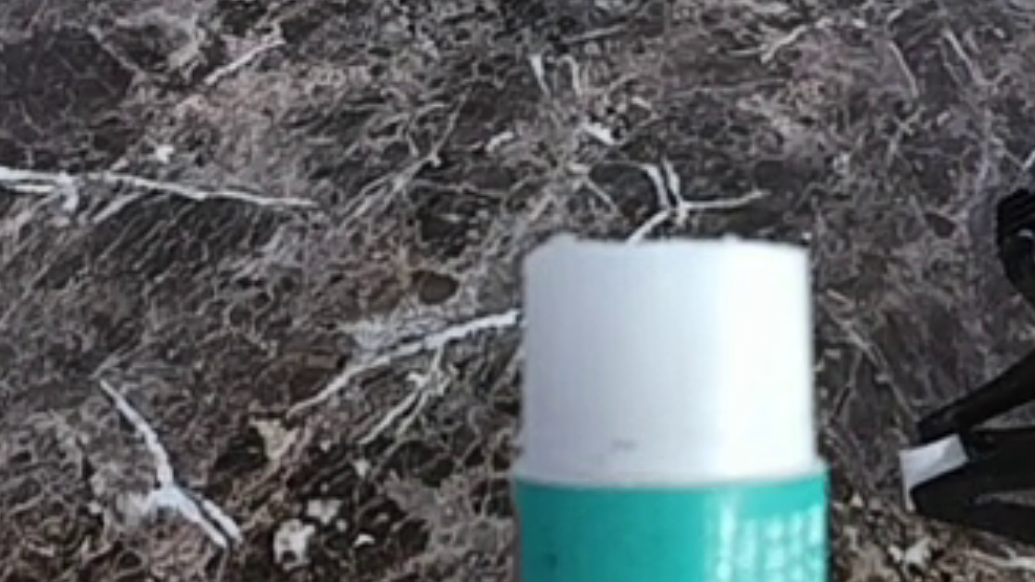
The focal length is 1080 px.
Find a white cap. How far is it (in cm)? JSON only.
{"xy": [668, 350], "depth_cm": 7.2}
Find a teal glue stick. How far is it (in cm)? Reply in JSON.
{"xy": [668, 492], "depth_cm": 7.1}
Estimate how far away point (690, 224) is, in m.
0.449
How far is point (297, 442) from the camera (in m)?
0.334
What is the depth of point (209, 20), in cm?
42.7
